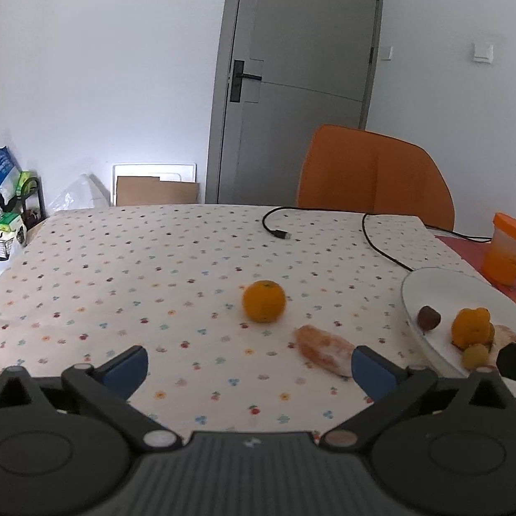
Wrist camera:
- In a coordinate system for this image where y increases upward, would the dark brown fruit near column 428, row 319 get a higher y value than the orange-lidded jar?
- no
- If I put my fingers on the right side of the orange-lidded jar, from the camera's view, are they between the orange-lidded jar and the dark brown fruit near column 428, row 319?
- no
- To crop the dark brown fruit near column 428, row 319 out of this picture while leaving the whole orange near column 265, row 299 in, which edge, left or right, should the crop come from?
- right
- Swinging the camera to the right, is the orange-lidded jar lost from view later or earlier than the middle of the current shot?
- later
- A curtain is raised over the photo from its bottom edge. Which of the dark brown fruit near column 428, row 319 or the orange-lidded jar gets covered first?
- the dark brown fruit
- If the camera had to face away from the white plate near column 447, row 290, which way would it rotate, right or left?
- left
